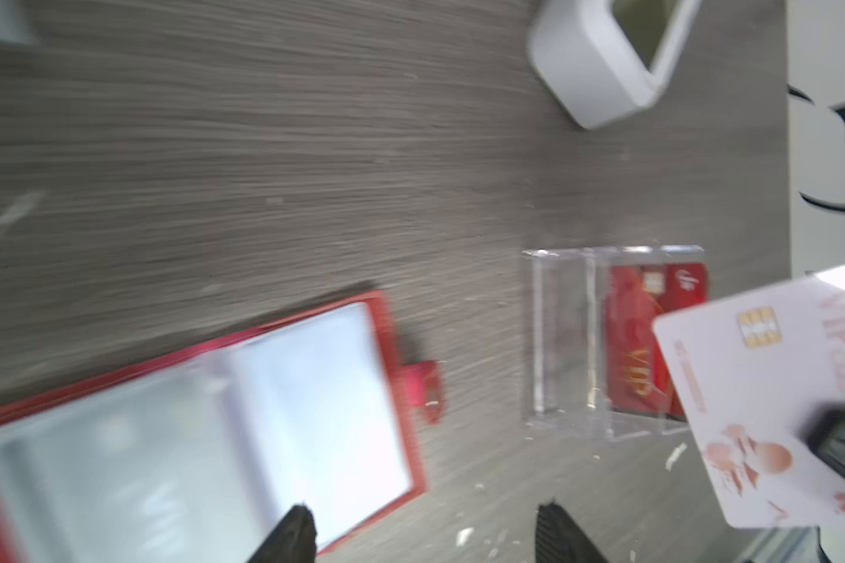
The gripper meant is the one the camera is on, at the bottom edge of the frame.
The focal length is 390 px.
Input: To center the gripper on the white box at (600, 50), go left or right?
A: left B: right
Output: B
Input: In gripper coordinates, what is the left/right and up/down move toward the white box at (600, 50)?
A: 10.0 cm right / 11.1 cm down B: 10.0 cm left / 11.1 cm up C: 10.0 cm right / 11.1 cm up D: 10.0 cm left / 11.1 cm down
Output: C
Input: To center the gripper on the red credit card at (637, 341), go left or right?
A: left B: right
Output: B
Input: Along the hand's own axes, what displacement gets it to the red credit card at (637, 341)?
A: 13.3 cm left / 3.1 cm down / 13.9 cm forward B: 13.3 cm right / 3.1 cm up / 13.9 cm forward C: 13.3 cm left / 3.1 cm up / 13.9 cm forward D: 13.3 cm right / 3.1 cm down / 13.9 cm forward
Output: D
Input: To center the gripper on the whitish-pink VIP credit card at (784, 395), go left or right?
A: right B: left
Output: A
